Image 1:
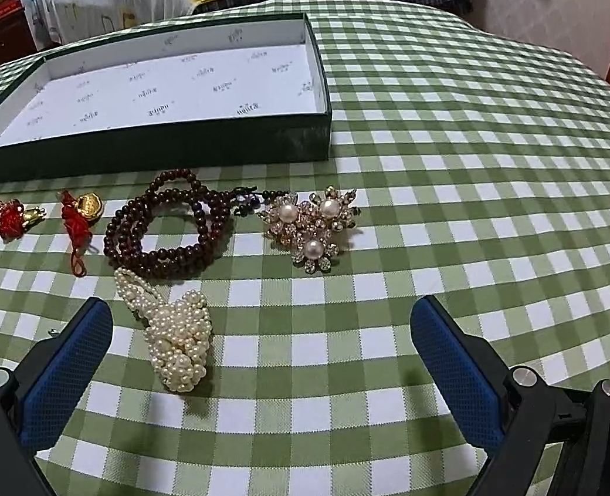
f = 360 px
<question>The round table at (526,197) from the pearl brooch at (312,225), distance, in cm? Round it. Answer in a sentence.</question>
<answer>That's roughly 14 cm.</answer>
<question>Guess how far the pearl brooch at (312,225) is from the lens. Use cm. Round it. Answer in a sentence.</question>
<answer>Its depth is about 17 cm.</answer>
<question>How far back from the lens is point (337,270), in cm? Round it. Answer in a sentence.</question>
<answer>I'd say 17 cm.</answer>
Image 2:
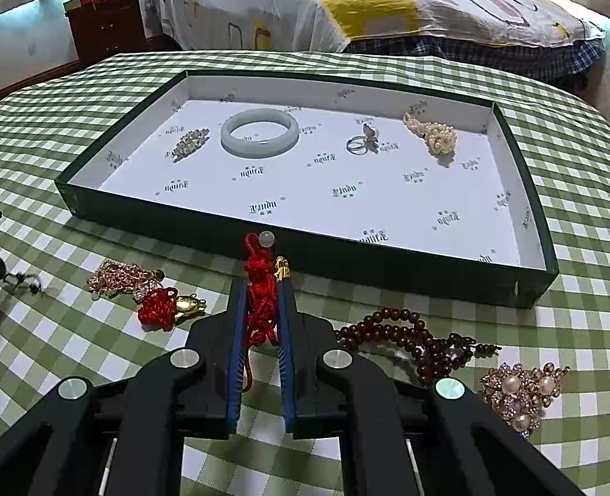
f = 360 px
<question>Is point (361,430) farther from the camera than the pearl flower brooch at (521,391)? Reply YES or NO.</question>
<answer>NO</answer>
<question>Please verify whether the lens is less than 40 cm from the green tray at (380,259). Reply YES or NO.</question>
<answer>YES</answer>
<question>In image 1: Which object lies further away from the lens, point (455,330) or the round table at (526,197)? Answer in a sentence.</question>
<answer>The round table at (526,197), it's more distant.</answer>
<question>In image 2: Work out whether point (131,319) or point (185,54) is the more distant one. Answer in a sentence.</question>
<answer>The farther one is point (185,54).</answer>
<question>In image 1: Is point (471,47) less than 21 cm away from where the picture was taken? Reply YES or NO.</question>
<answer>NO</answer>
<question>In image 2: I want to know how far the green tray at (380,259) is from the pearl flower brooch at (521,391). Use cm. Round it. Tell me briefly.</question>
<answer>Roughly 10 cm.</answer>
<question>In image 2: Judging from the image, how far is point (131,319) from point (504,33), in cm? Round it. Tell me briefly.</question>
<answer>Approximately 101 cm.</answer>
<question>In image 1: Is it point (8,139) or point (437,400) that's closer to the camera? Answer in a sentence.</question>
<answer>Point (437,400) sits closer.</answer>
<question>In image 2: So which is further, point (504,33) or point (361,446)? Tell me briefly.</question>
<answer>Point (504,33).</answer>
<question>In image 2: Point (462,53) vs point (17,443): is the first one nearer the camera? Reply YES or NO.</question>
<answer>NO</answer>
